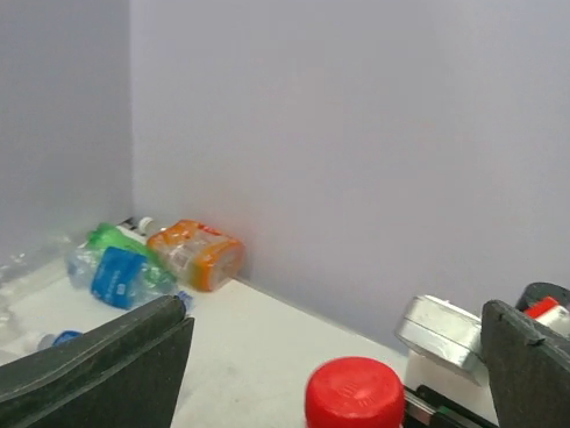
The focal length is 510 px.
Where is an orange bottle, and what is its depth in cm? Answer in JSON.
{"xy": [202, 255], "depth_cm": 84.6}
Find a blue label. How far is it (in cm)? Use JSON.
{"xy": [121, 264], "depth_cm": 78.9}
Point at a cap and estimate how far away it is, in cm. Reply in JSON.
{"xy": [333, 409], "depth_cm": 15.1}
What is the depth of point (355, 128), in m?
0.763
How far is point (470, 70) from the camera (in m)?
0.676
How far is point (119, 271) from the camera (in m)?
0.784
